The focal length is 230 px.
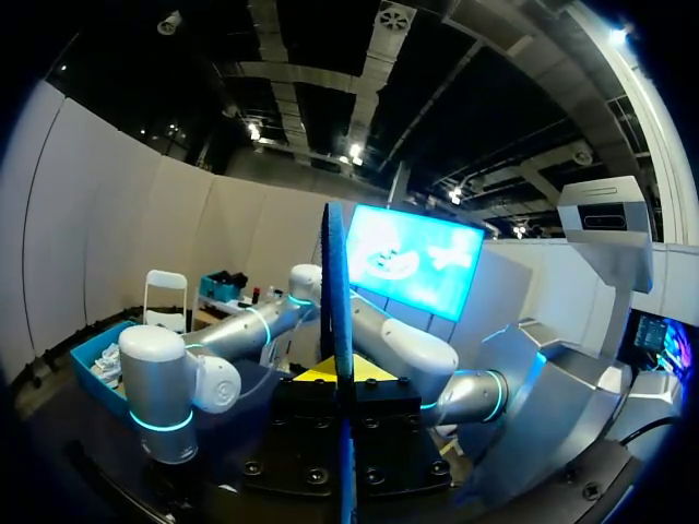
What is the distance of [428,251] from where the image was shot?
1550mm

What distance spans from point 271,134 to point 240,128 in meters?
0.98

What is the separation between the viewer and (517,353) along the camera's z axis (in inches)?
14.58

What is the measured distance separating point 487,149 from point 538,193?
2188 mm

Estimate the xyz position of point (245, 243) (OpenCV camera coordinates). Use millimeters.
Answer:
(-1118, -256, 2345)

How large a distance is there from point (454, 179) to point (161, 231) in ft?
21.54

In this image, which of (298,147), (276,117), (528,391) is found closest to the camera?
(528,391)

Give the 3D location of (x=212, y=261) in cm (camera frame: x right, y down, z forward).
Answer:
(-157.7, -7.0, 237.1)

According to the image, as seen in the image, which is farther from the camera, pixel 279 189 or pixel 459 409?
pixel 279 189

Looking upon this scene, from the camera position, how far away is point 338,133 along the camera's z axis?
199.08 inches

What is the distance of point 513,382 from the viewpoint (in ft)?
1.13

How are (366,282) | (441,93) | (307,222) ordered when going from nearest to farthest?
(366,282)
(307,222)
(441,93)

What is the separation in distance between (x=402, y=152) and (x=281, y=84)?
3357 mm

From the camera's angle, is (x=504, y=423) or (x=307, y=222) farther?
(x=307, y=222)

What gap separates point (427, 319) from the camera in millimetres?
2203

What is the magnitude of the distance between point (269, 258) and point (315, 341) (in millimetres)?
990

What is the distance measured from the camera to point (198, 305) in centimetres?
176.6

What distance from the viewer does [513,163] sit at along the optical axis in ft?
12.85

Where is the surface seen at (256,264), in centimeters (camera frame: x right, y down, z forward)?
(-97.4, -2.9, 233.2)

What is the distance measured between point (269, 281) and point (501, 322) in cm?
257.9

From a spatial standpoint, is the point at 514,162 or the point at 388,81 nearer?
the point at 388,81

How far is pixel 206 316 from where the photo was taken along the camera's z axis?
1.75m

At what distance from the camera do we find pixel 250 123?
513.3 centimetres
